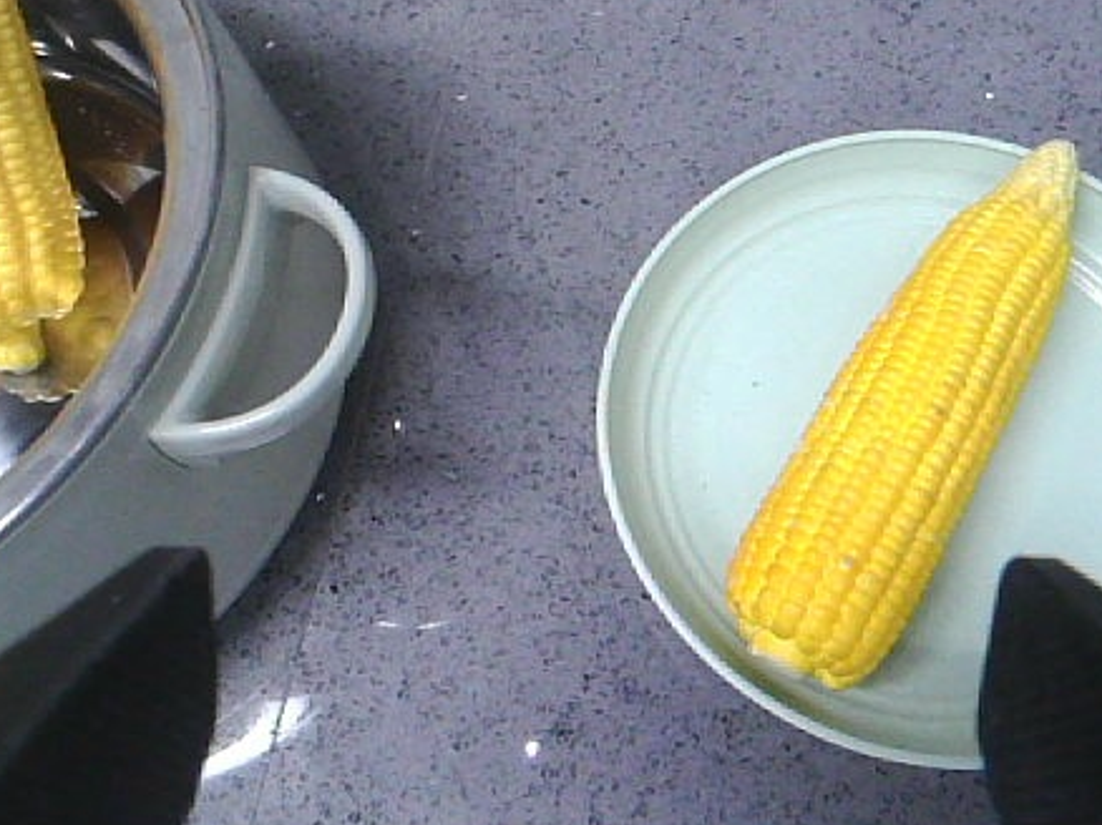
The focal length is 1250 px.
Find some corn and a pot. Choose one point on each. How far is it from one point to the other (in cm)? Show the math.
Corn: at (844, 547), depth ≈ 33.6 cm
Pot: at (189, 446), depth ≈ 28.3 cm
Offset in the image plane ≈ 16.0 cm
Depth offset = 33.6 - 28.3 = 5.3 cm
Straight-line distance = √(offset in the image plane² + depth offset²) = √(16.0² + 5.3²) = 16.9 cm
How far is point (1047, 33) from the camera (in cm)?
46.2
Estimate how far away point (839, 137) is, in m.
0.448
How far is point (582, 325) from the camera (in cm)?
42.6
